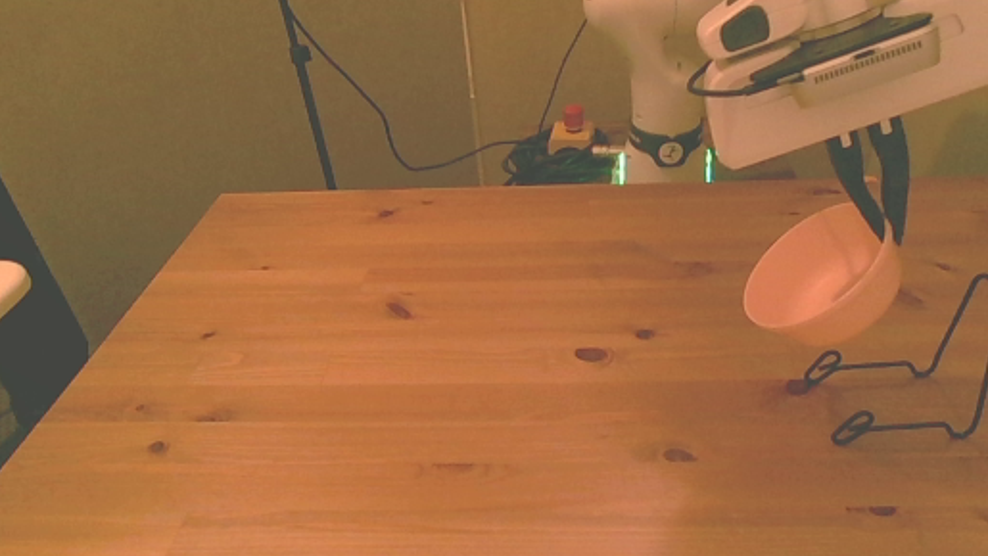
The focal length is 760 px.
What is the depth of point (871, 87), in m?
0.502
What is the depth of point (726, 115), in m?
0.519
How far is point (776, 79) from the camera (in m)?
0.510
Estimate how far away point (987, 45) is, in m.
0.483
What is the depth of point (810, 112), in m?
0.513
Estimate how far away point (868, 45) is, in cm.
49.4
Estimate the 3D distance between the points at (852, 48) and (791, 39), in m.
0.041
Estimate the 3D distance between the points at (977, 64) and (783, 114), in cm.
12.2
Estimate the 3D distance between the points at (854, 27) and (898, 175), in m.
0.116
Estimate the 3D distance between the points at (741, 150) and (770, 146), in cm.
2.0
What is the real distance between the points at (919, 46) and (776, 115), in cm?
9.7
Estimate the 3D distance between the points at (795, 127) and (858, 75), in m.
0.051
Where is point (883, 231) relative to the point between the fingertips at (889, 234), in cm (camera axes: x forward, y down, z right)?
-1.2, -0.3, -0.9
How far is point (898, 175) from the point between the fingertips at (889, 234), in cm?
5.1
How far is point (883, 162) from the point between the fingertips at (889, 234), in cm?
6.3
